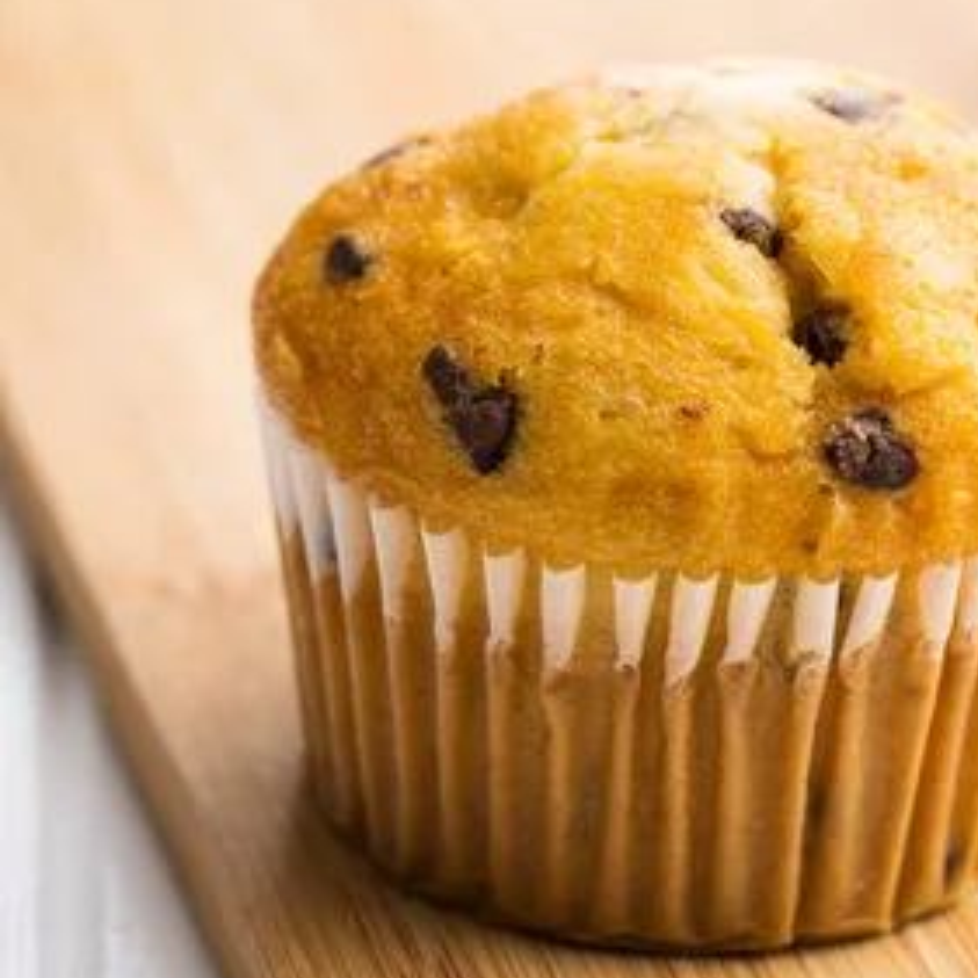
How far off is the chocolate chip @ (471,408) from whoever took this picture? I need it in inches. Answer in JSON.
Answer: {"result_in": 16.2}
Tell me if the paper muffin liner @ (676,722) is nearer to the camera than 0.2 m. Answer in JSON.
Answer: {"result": false}
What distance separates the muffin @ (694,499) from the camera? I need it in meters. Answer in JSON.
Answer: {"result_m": 0.406}
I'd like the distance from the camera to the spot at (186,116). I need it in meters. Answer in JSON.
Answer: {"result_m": 0.560}
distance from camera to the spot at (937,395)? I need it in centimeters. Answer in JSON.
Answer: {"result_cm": 41.3}
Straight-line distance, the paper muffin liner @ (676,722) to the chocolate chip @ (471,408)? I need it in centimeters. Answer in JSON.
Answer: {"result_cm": 3.2}
